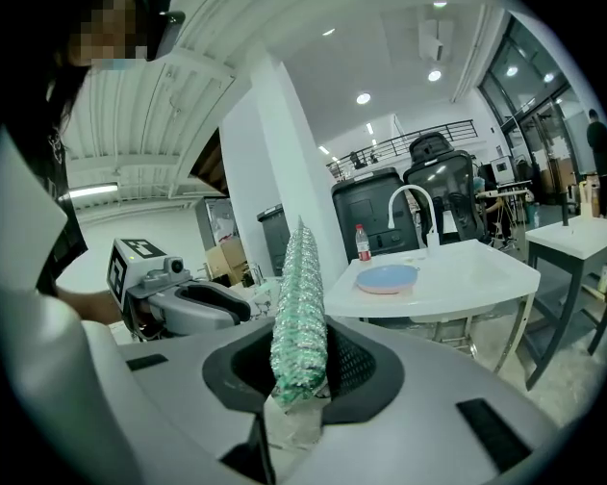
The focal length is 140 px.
Identify the one closer to the camera: the red-capped bottle or the surface at <176, 187>.
Looks like the red-capped bottle.
How far is the white curved faucet from me, looking through this camera?
Close to 54.1 cm.
Measure the straight-line distance from the surface at <407, 214> to the surface at <351, 302>.
They're about 80.8 cm apart.
How far does the blue plate lie from the point of view of this shot?
It's roughly 57.9 cm from the lens.
how far is it the surface at <176, 206> to the surface at <202, 238>
Around 185.8 cm, point to point.
